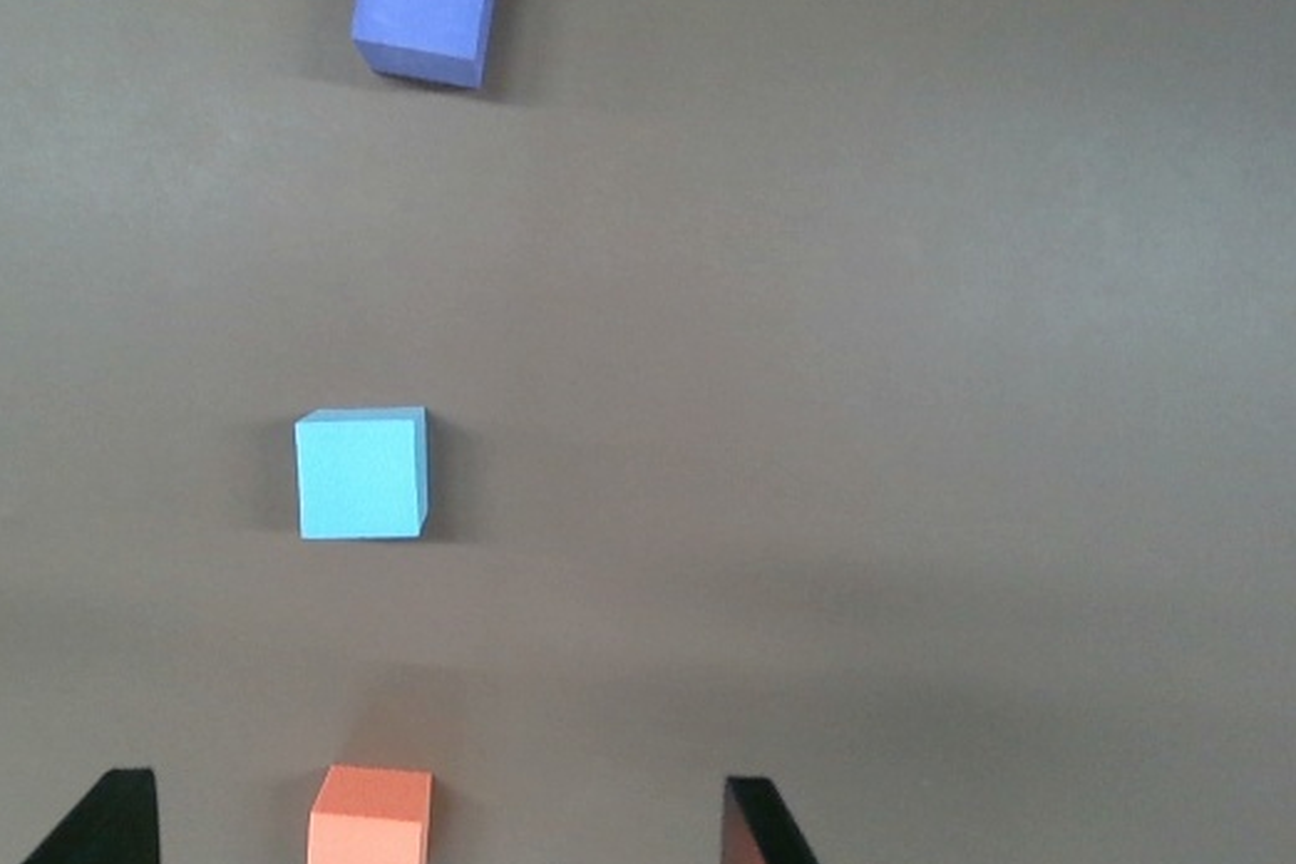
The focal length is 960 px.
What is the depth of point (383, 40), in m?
0.450
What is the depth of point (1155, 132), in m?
0.511
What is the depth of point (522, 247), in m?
0.520
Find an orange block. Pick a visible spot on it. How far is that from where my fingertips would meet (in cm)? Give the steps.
Where the fingertips would meet: pixel (449, 798), depth: about 16.4 cm
Orange block: pixel (371, 845), depth: about 50.8 cm
Ahead = object depth - fingertip depth = 50.8 - 16.4 = 34.4 cm
Right of the fingertips: about -6.4 cm
Down from the fingertips: about 15.1 cm
Total distance = sqrt(ahead^2 + right^2 + down^2) = sqrt(34.4^2 + (-6.4)^2 + 15.1^2) = 38.1 cm
